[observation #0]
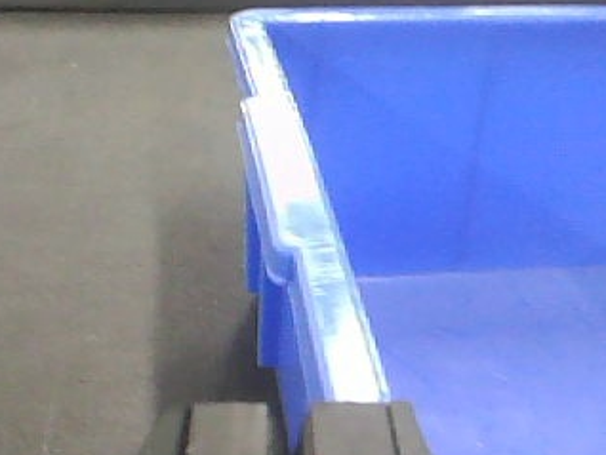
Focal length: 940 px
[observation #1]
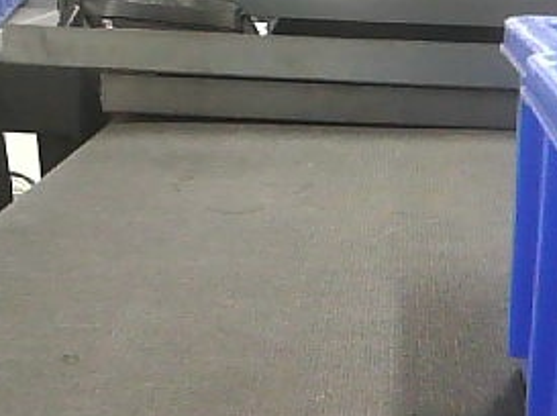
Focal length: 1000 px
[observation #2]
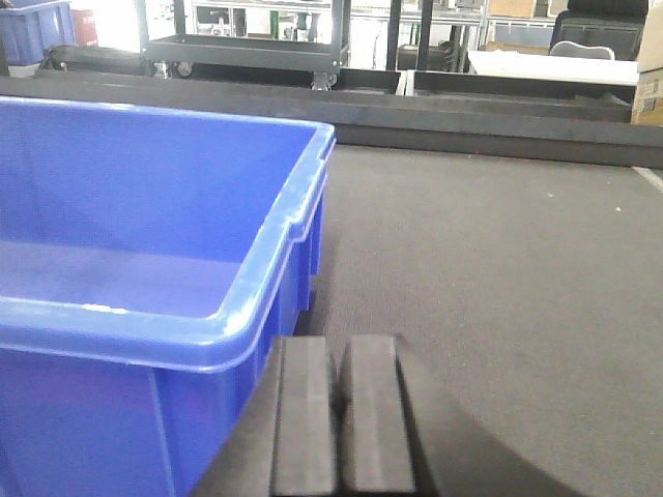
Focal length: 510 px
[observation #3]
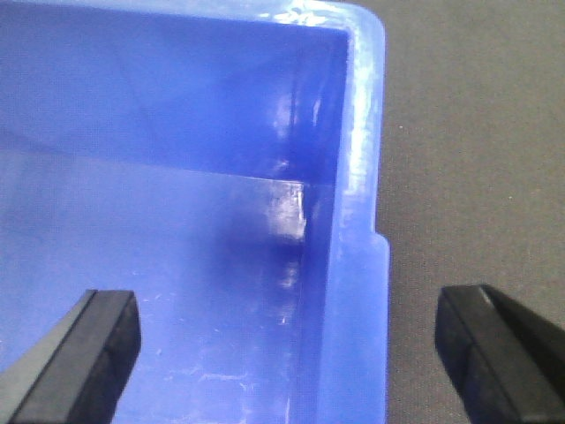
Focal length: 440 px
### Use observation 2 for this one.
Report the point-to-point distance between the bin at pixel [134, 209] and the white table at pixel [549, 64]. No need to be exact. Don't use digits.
Two hundred eighteen centimetres.

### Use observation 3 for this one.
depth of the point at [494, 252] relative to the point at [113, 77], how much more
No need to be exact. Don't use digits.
Eight centimetres.

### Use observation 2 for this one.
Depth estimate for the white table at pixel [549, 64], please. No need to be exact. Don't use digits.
Two hundred twenty-six centimetres.

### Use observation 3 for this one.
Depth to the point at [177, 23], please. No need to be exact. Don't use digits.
Twenty-two centimetres.

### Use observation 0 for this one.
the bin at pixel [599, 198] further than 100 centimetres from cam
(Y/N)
N.

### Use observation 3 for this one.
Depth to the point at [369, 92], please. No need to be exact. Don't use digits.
Twenty centimetres.

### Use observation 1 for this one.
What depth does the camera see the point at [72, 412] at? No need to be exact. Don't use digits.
Forty-eight centimetres.

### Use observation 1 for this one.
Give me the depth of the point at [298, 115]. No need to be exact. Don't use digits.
One hundred two centimetres.

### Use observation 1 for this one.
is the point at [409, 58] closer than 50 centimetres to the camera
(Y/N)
N.

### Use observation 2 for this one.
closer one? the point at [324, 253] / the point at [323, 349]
The point at [323, 349].

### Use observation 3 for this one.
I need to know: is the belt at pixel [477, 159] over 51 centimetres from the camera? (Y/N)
N.

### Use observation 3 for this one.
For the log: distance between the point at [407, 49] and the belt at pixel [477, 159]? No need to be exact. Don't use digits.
Thirteen centimetres.

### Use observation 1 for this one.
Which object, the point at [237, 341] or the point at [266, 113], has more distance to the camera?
The point at [266, 113].

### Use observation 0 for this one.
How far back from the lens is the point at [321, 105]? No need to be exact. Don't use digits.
Fifty-three centimetres.

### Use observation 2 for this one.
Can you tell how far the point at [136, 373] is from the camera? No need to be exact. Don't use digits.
Twenty-three centimetres.

